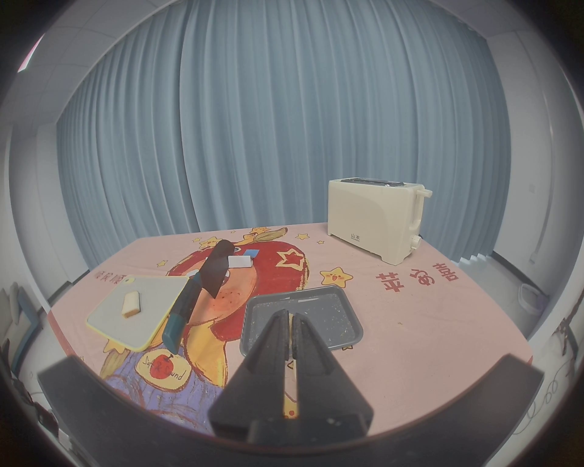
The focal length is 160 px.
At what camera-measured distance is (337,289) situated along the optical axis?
0.806 feet

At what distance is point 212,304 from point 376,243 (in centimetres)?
34.4

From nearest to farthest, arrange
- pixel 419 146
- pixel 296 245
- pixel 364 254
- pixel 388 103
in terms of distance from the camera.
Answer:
pixel 364 254 < pixel 296 245 < pixel 388 103 < pixel 419 146

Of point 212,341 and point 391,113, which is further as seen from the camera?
point 391,113

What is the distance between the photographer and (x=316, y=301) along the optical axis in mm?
238

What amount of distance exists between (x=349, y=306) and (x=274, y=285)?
138mm

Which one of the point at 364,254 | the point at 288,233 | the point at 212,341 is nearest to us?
the point at 212,341

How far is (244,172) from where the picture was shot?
3.045 ft

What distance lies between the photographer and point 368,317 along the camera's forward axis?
196mm

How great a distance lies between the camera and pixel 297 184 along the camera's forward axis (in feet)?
3.112

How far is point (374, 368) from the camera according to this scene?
0.131 m

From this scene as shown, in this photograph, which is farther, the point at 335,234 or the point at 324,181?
the point at 324,181

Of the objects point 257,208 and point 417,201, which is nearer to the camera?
point 417,201

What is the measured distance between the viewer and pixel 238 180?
964 mm

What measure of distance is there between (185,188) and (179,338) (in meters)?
1.114

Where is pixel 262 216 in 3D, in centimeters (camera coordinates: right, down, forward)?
(-20.0, -11.6, 105.7)

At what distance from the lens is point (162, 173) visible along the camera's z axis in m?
0.916

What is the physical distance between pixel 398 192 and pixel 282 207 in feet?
2.656

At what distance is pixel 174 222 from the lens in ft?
3.518

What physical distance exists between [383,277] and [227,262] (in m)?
0.327

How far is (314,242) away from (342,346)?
0.943 ft

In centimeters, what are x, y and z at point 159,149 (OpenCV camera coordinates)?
(-95.2, -60.9, 84.5)

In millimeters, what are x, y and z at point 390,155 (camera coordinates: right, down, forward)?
(627, -499, 842)
